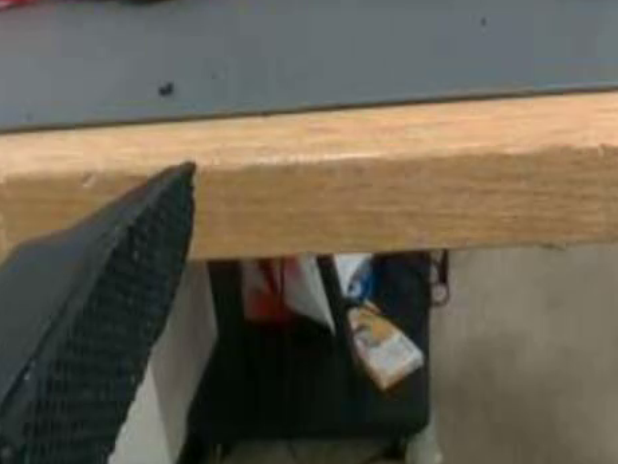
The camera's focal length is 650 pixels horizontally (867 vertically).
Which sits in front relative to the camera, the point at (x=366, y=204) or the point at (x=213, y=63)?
the point at (x=366, y=204)
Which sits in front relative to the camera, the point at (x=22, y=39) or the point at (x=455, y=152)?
the point at (x=455, y=152)
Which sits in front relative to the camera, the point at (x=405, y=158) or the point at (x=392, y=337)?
the point at (x=405, y=158)
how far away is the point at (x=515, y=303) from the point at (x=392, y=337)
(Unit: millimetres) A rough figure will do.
352 mm
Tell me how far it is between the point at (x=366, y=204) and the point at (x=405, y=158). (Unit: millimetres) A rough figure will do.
14 mm
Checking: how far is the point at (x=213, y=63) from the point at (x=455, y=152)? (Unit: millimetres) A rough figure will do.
118 mm
